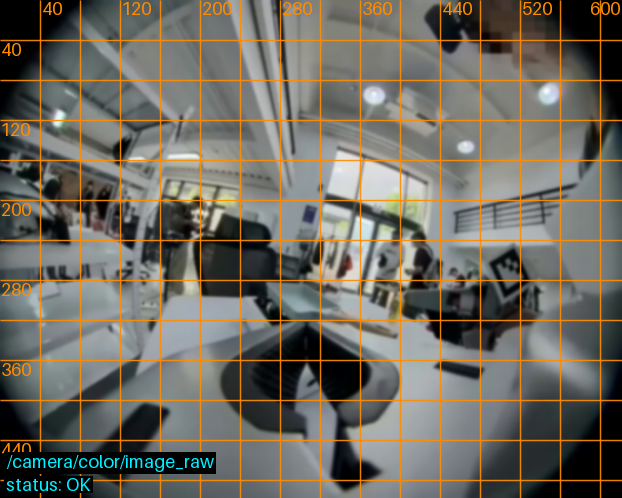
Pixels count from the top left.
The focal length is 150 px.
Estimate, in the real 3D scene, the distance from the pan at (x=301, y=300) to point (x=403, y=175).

5.34 metres

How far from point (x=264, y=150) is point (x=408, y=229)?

4.34 metres

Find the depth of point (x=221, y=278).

0.65 metres

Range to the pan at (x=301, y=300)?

0.49 metres

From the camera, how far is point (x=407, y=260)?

3.94 metres

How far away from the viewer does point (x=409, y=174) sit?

3.95 metres

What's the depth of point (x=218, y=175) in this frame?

3.55 metres

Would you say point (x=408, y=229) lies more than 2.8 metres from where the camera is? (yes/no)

yes

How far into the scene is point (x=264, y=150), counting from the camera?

1.96 metres

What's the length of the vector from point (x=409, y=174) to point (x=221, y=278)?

5.58 metres

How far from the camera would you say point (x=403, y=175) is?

4.01 metres

